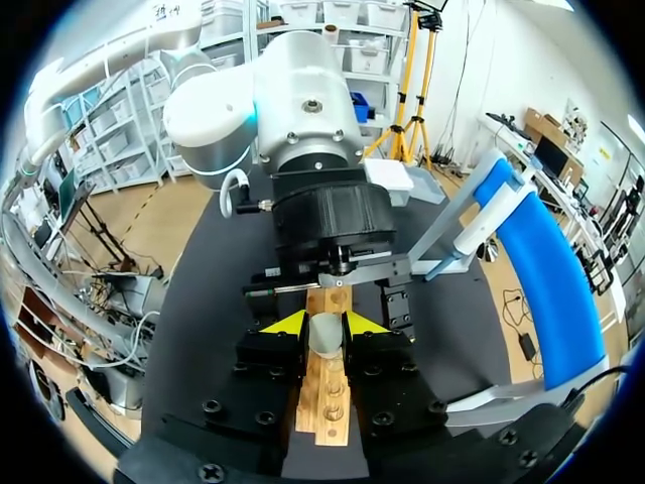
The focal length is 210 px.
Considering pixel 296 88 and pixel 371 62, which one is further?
pixel 371 62

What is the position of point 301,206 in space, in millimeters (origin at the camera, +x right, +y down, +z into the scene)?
(-11, -13, 92)

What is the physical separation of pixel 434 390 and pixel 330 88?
0.420 meters

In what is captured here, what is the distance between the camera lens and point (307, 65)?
0.151 metres

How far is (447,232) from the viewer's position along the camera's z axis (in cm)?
46.2

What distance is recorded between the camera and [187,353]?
10.58 inches

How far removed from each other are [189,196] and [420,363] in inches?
86.74

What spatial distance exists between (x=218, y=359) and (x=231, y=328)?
0.062m

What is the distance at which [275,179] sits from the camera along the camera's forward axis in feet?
0.460

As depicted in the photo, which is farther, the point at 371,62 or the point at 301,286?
the point at 371,62

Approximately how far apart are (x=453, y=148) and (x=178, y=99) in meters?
2.820

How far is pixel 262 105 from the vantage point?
0.520 ft

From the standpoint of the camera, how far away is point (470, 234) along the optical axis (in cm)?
20.0

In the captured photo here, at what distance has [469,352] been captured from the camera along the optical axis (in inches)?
10.71

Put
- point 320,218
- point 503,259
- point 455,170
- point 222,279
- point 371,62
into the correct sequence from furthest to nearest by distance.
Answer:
point 455,170 > point 503,259 > point 371,62 > point 222,279 > point 320,218

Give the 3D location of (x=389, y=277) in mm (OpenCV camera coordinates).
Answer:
(48, 33, 157)

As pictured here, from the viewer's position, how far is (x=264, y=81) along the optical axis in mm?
155

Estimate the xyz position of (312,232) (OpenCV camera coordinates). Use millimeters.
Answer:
(-6, -1, 91)

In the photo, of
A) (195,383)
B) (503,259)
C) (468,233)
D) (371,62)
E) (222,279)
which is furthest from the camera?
(503,259)

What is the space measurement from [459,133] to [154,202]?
3.620m

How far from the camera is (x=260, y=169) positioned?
627 mm

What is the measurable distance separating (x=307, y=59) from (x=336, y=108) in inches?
2.79

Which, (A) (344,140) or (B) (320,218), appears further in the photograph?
(A) (344,140)
